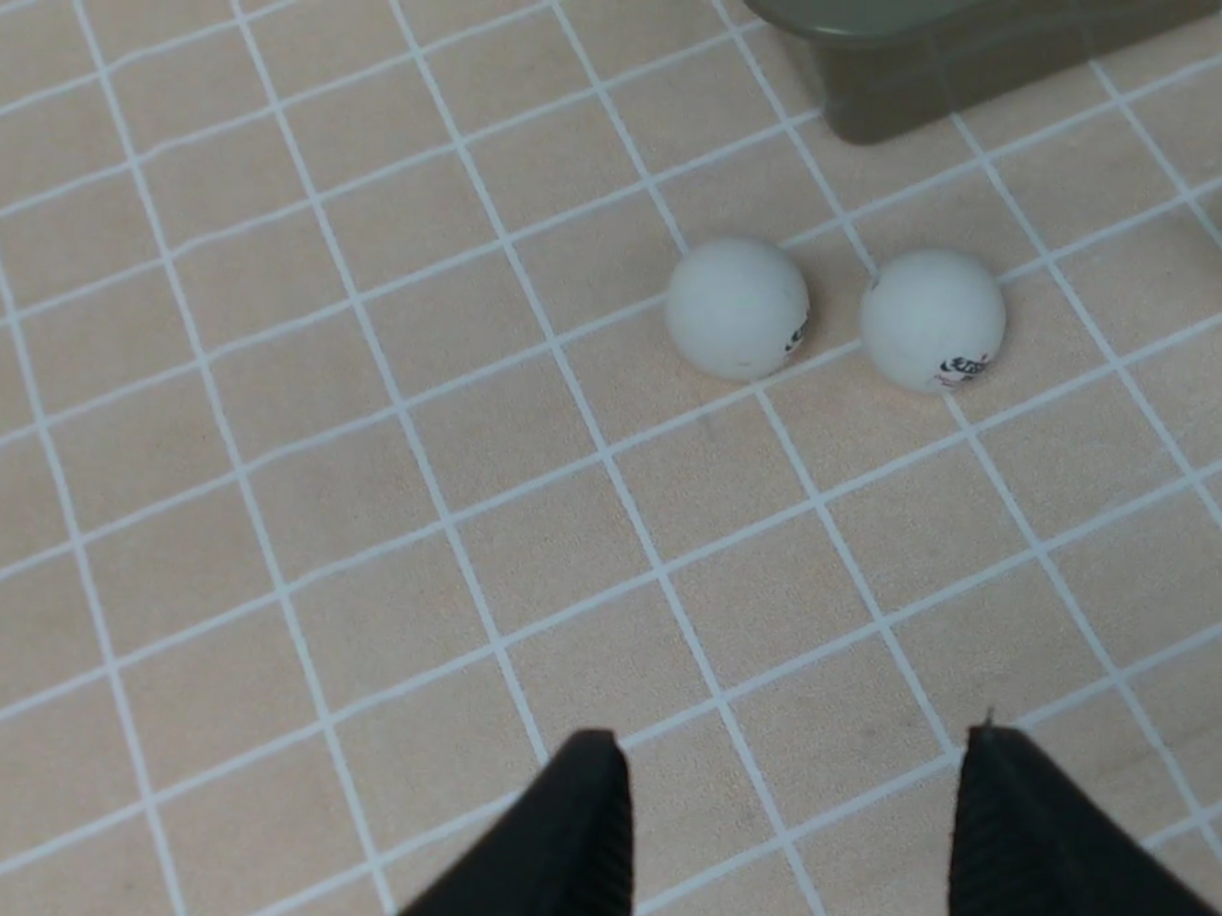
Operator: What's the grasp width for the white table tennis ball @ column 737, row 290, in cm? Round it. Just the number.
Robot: 4
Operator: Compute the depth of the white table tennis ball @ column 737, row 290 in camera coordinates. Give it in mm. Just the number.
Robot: 329
